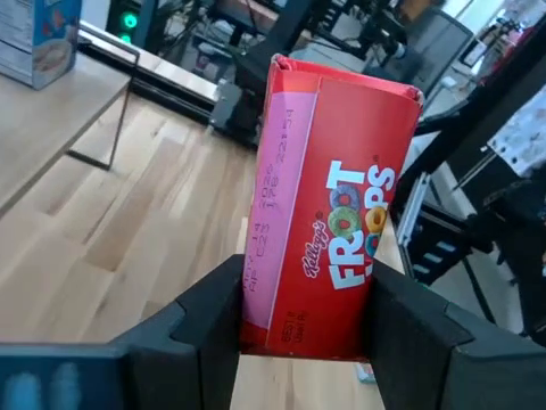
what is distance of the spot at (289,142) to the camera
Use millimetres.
83mm.
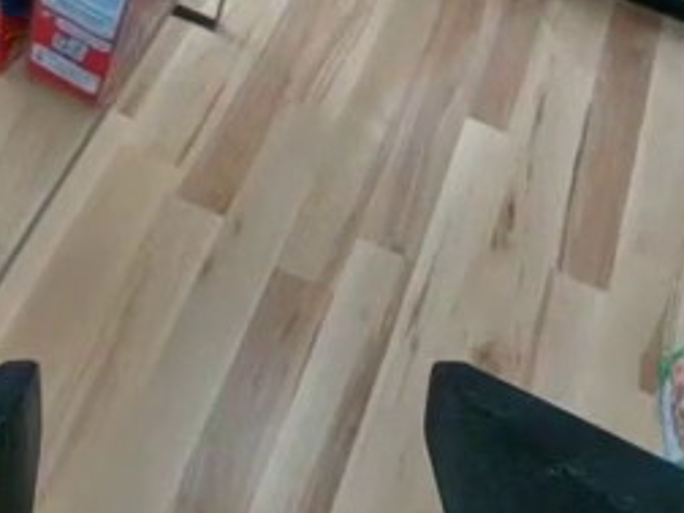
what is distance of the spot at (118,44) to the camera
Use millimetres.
389mm.
